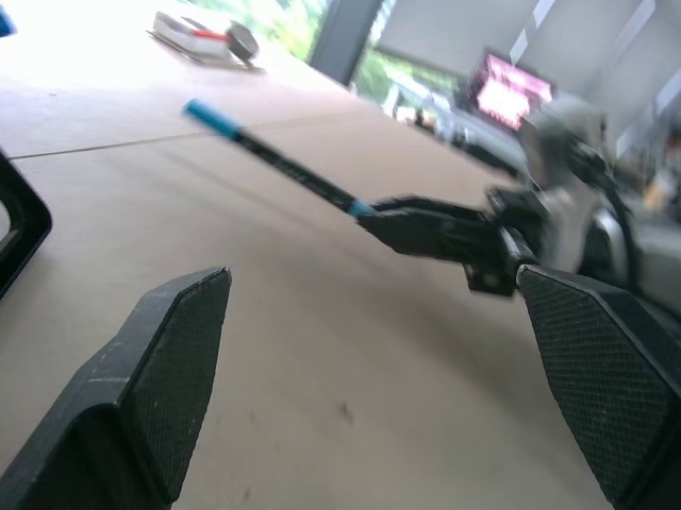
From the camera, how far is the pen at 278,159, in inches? 10.9 in
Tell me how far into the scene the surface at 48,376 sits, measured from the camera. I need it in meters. 0.135 m
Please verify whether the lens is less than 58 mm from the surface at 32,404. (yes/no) No
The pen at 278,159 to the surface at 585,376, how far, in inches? 9.3 in
